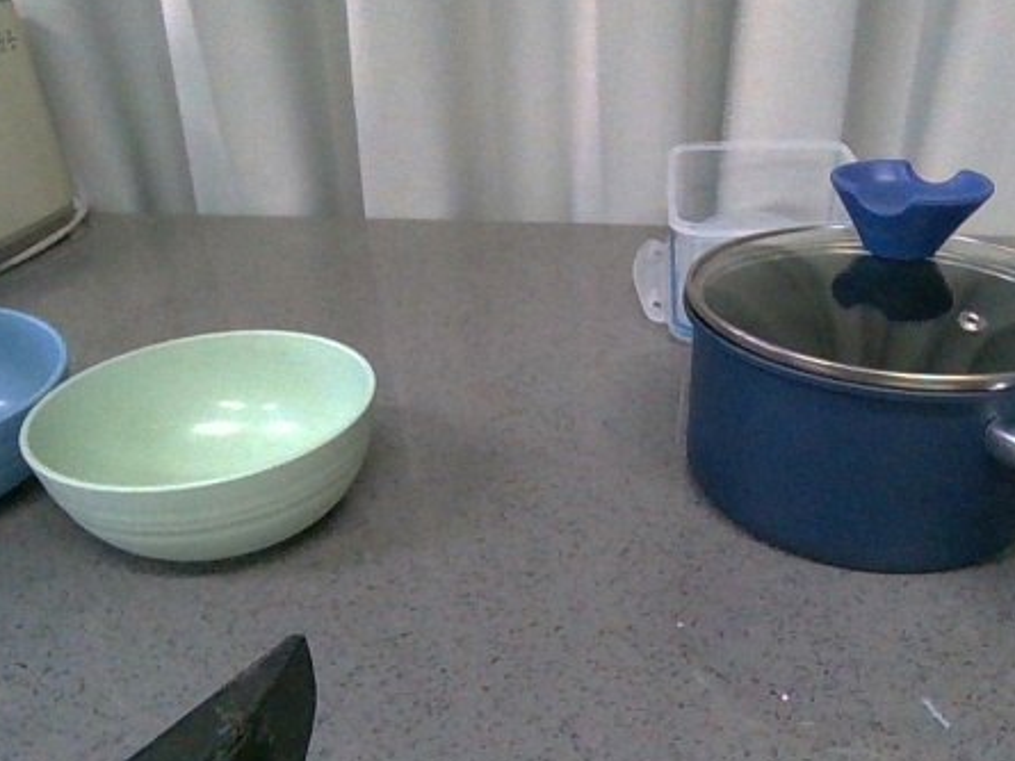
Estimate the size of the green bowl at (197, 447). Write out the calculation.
Real size ≈ 11.6 cm
Edges: (43, 480), (369, 415)
Size in pixels = √((369 − 43)² + (480 − 415)²) = 332 px
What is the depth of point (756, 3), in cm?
67.0
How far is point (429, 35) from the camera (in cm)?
69.8
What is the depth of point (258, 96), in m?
0.74
